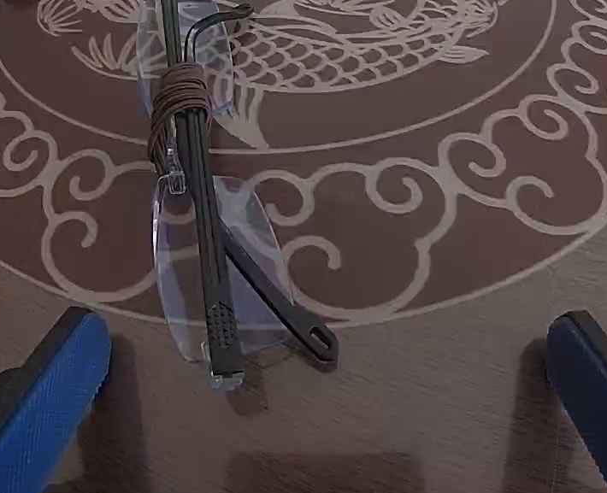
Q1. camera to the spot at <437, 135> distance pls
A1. 14.3 cm.

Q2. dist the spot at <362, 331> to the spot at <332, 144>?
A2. 5.4 cm.

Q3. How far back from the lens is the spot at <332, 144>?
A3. 14.3 cm.

